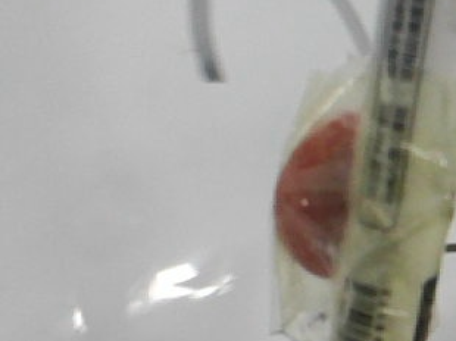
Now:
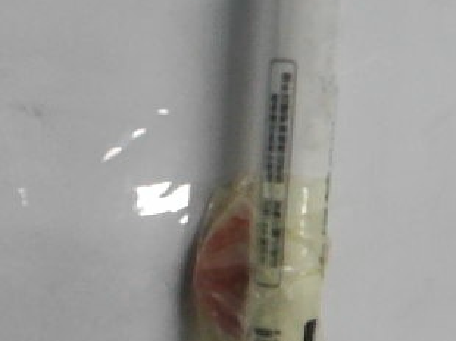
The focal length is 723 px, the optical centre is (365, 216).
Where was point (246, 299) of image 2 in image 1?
moved
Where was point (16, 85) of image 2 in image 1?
out of view
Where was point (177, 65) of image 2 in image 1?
out of view
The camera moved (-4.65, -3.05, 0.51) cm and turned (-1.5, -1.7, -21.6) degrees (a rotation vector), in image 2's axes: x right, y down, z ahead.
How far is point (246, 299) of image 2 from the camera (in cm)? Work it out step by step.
In image 1: it moved, so can't triangulate
Estimated depth ≈ 14.5 cm
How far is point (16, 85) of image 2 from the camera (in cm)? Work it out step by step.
In image 1: out of view, so can't triangulate
Estimated depth ≈ 13.3 cm
